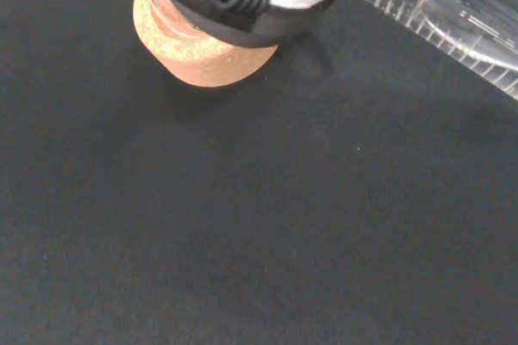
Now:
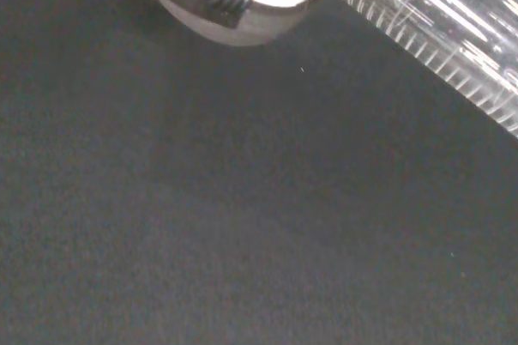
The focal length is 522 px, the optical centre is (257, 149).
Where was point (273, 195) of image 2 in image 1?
[323, 310]
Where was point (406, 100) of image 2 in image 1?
[501, 181]
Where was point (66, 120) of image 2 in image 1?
[93, 219]
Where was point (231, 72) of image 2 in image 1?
[273, 157]
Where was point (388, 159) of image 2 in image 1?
[484, 261]
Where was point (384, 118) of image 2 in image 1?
[472, 204]
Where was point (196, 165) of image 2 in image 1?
[228, 269]
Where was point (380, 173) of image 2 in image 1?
[473, 282]
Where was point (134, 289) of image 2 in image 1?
out of view
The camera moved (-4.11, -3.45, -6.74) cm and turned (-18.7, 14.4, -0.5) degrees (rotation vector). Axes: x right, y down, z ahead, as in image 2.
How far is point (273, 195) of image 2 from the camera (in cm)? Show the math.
Match in image 1: (323, 310)
Lens distortion: small
Corrected for the turn = (323, 310) rotated by (18.7, -14.4, 0.5) degrees = (189, 134)
Parallax in x = 189 − 273 = -84 px
Pixels from centre = 189 − 257 = -68 px
Depth = (focal length × move right − pixels from centre × move ahead) / parallax = (522 × (-4.11) − (-68) × (-6.74)) / (-84) = (-2145.42 − 458.32) / (-84) = -2603.74 / (-84) = 31.0 cm
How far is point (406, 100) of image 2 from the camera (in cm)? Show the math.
Match in image 1: (501, 181)
Lens distortion: small
Corrected for the turn = (501, 181) rotated by (18.7, -14.4, 0.5) degrees = (360, 12)
Parallax in y = 12 − 100 = -88 px
Pixels from centre = 12 − 149 = -137 px
Depth = (focal length × move down − pixels from centre × move ahead) / parallax = (522 × (-3.45) − (-137) × (-6.74)) / (-88) = (-1800.9 − 923.38) / (-88) = -2724.28 / (-88) = 31.0 cm
